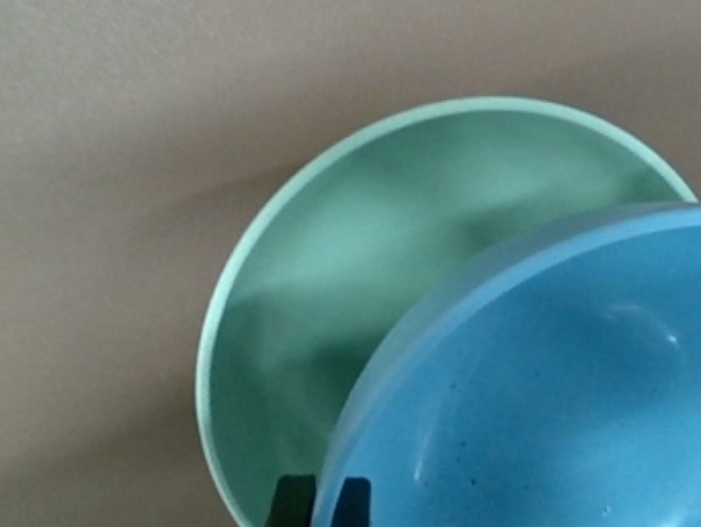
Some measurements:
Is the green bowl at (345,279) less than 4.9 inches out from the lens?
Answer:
No
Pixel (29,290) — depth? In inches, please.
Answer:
8.7 inches
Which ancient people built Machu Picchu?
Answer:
The Inca.
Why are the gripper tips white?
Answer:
They aren't; they're black.
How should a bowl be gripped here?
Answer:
Gently pinch it by the rim.
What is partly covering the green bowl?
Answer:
The blue bowl, overlapping it.
